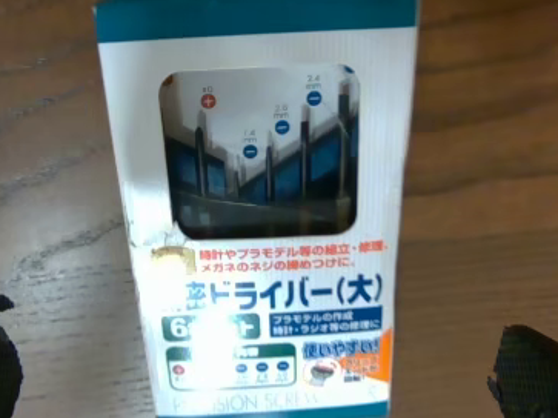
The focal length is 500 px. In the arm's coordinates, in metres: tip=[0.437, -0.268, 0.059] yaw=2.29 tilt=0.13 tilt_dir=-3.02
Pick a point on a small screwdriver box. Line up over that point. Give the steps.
Small screwdriver box: pixel (259, 17)
Where the gripper would land: (240, 261)
Gap right in the image ≈ 0.004 m
Gap up in the image ≈ 0.063 m
Image right, in the arm's axes = (cos(yaw), sin(yaw)) = (cos(2.29), sin(2.29)) = (-0.659, 0.752)
Image up, in the arm's axes = (-sin(yaw), cos(yaw)) = (-0.752, -0.659)
Move = gap right · image right + gap up · image up = 0.004 · (-0.659, 0.752) + 0.063 · (-0.752, -0.659) = (-0.050, -0.039) m
Goal = tip + move = (0.437, -0.268) + (-0.050, -0.039) = (0.387, -0.307) m
Distance to move = √((-0.050)² + (-0.039)²) = 0.063 m
Lined up before the move (within 0.02 m)? 0.063 ≥ 0.02, so no
